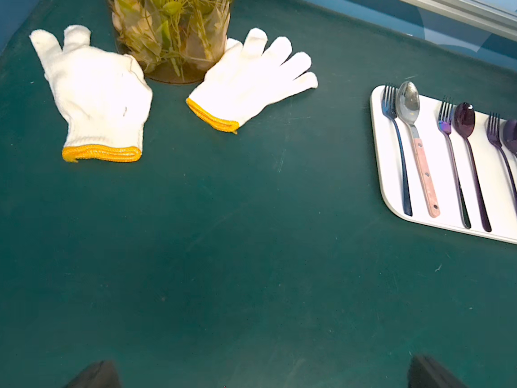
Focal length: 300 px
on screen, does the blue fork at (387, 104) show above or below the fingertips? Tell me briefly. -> The blue fork at (387, 104) appears above the fingertips in the picture.
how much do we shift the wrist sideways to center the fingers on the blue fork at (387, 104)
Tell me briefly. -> About 18.0 cm right.
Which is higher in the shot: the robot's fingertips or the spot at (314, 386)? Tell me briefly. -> In the shot, the robot's fingertips appear higher than the spot at (314, 386).
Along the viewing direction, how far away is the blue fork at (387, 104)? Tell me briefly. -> It's about 44.2 cm away.
